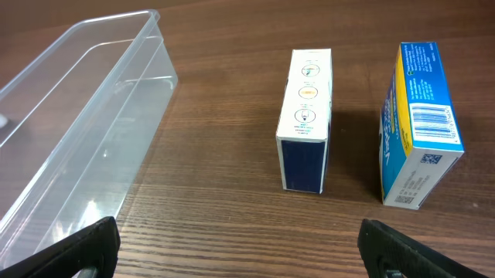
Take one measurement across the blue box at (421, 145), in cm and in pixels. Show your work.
Real size ≈ 12.8 cm
Edges: (421, 42), (421, 205)
Size in the image = 205 - 42 = 163 px
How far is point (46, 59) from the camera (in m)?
0.295
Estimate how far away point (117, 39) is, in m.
0.343
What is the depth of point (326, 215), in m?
0.212
